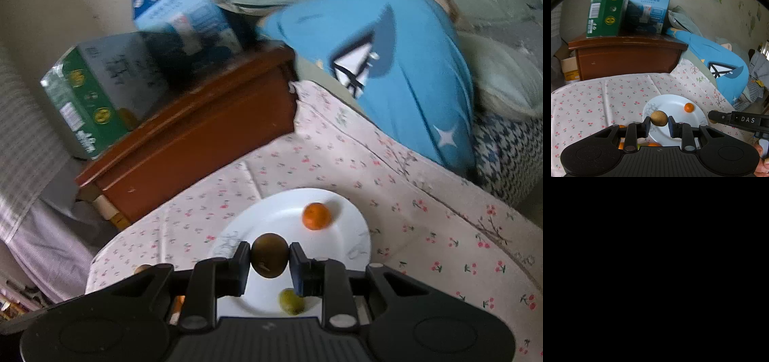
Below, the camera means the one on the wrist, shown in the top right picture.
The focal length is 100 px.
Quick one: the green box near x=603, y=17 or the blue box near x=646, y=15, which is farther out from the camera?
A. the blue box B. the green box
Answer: A
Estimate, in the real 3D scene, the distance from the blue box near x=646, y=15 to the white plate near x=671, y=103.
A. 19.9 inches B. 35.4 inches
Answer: A
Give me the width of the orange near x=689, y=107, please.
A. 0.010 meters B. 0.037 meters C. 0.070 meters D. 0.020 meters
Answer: B
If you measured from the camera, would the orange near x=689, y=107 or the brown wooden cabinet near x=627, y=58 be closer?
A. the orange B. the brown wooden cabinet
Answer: A
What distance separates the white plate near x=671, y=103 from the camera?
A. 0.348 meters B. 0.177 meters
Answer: A
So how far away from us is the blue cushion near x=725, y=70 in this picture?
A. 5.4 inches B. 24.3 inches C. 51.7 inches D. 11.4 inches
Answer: D
